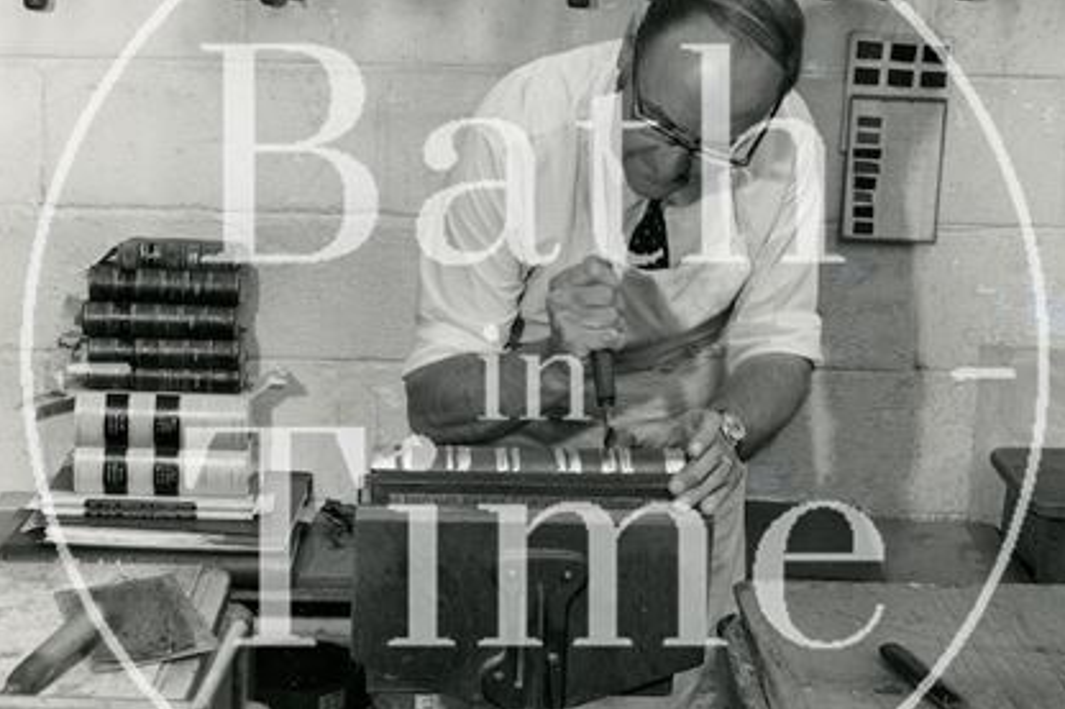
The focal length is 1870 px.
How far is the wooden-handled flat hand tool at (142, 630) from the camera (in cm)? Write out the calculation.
Edge pixels: (4, 681), (212, 631)
True size parallel to the image plane ≈ 16.3 cm
Size in pixels = √((212 - 4)² + (681 - 631)²) = 214 px
Distance from the camera = focal length × true size / size in pixels = 1870 × 16.3 / 214 = 142.4 cm
